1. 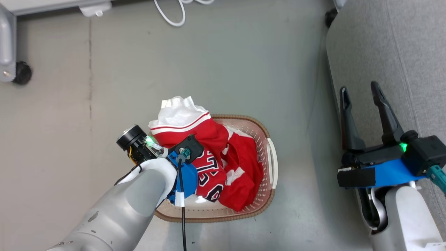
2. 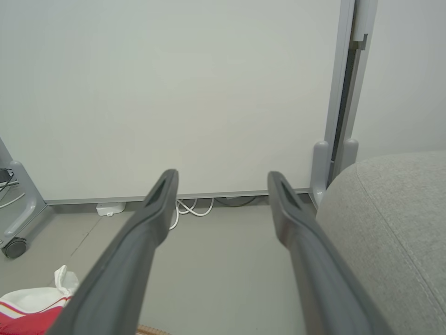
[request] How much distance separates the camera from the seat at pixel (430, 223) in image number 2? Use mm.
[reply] 220 millimeters from the camera.
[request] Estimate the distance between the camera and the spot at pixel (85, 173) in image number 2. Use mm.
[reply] About 730 millimeters from the camera.
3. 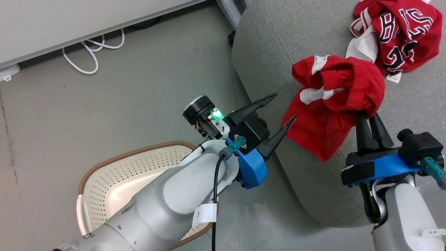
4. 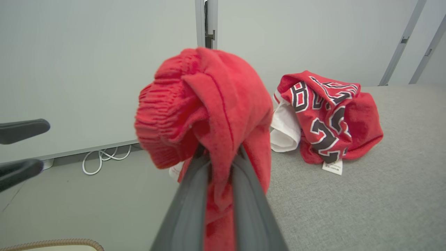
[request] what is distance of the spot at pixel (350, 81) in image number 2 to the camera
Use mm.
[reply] Looks like 548 millimeters.
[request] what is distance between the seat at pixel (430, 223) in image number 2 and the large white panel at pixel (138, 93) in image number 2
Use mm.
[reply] approx 618 millimeters
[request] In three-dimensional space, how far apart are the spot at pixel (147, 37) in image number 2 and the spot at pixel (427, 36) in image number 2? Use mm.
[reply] It's about 632 millimeters.
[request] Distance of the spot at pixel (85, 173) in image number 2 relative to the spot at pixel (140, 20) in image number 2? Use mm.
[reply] Estimated: 488 millimeters.
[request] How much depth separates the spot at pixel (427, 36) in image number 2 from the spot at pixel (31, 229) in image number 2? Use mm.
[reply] The spot at pixel (31, 229) in image number 2 is farther by 322 millimeters.
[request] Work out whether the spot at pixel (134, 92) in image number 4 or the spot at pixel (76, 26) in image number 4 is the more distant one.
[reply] I think the spot at pixel (134, 92) in image number 4.
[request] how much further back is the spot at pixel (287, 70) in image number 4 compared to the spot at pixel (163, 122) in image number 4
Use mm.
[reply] The spot at pixel (287, 70) in image number 4 is farther by 712 millimeters.
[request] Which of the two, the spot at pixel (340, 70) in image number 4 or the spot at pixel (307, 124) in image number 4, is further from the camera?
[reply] Farther: the spot at pixel (340, 70) in image number 4
